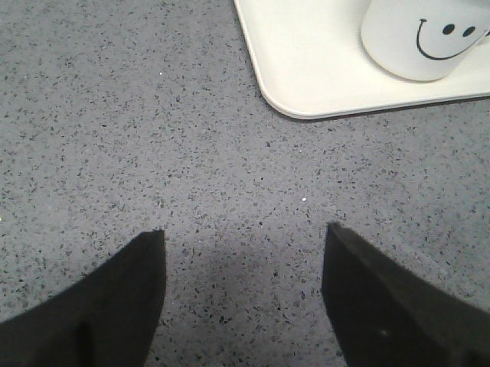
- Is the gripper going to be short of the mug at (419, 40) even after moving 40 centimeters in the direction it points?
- Nope.
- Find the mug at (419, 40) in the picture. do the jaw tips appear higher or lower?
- Lower.
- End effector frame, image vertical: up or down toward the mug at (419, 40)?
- Up.
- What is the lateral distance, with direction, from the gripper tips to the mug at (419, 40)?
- 13 centimeters to the right.
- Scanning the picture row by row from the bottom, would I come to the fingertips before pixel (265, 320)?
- Nope.
